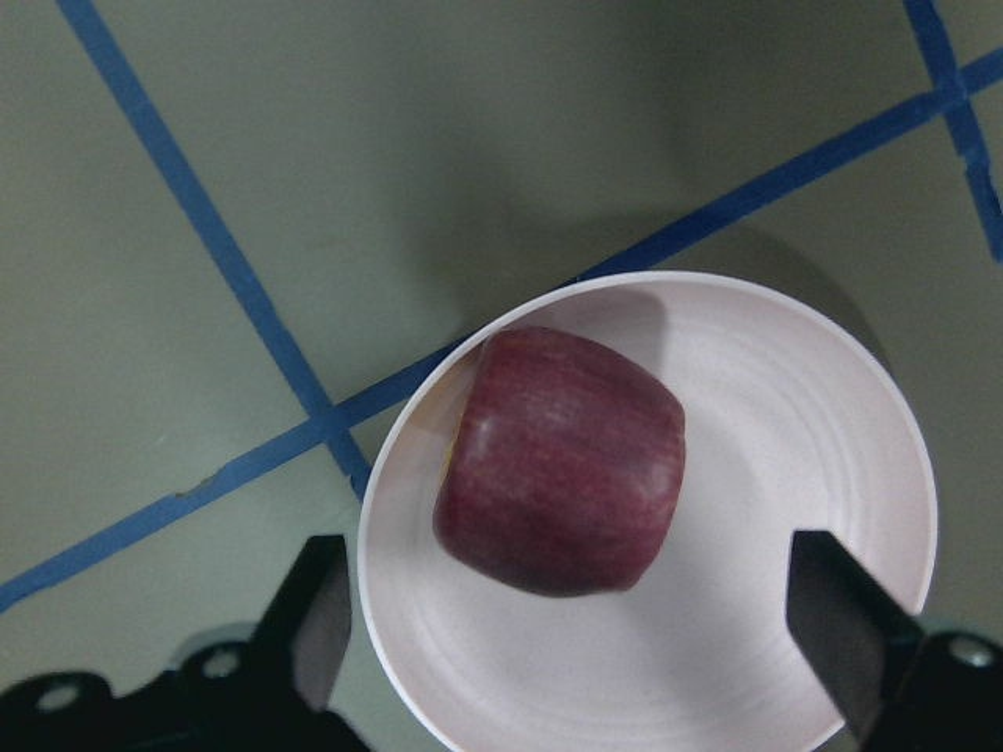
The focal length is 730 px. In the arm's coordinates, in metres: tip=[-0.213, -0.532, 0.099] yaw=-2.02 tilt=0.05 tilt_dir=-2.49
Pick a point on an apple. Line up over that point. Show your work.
Apple: pixel (560, 464)
Where the gripper would land: (556, 498)
Error right in the picture ~ 0.000 m
Error up in the picture ~ 0.009 m
Picture right, in the arm's axes = (cos(yaw), sin(yaw)) = (cos(-2.02), sin(-2.02)) = (-0.434, -0.901)
Picture up, in the arm's axes = (-sin(yaw), cos(yaw)) = (0.901, -0.434)
Move = error right * picture right + error up * picture up = 0.000 * (-0.434, -0.901) + 0.009 * (0.901, -0.434) = (0.008, -0.004) m
New position = tip + move = (-0.213, -0.532) + (0.008, -0.004) = (-0.205, -0.536) m
Length of the move = sqrt(0.008**2 + (-0.004)**2) = 0.009 m
Already lined up (within 0.02 m)? 0.009 < 0.02, so yes
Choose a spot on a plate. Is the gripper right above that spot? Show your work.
Plate: pixel (782, 470)
Where the gripper would land: (556, 498)
Error right in the picture ~ 0.086 m
Error up in the picture ~ -0.023 m (measured parallel to the ground, though from here the point appears above the landing spot)
Picture right, in the arm's axes = (cos(yaw), sin(yaw)) = (cos(-2.02), sin(-2.02)) = (-0.434, -0.901)
Picture up, in the arm's axes = (-sin(yaw), cos(yaw)) = (0.901, -0.434)
Move = error right * picture right + error up * picture up = 0.086 * (-0.434, -0.901) + (-0.023) * (0.901, -0.434) = (-0.058, -0.068) m
New position = tip + move = (-0.213, -0.532) + (-0.058, -0.068) = (-0.271, -0.600) m
Length of the move = sqrt((-0.058)**2 + (-0.068)**2) = 0.089 m
Lined up (within 0.02 m)? 0.089 >= 0.02, so no
